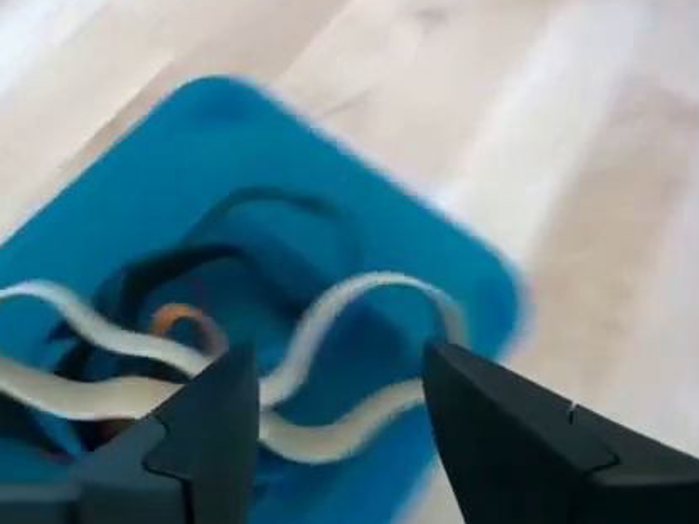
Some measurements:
Figure out the three-component gripper-frame offset to the small shallow teal-blue plastic bin @ 218,144. Write numbers in words. Left: four centimetres, up: three centimetres and forward: ten centimetres
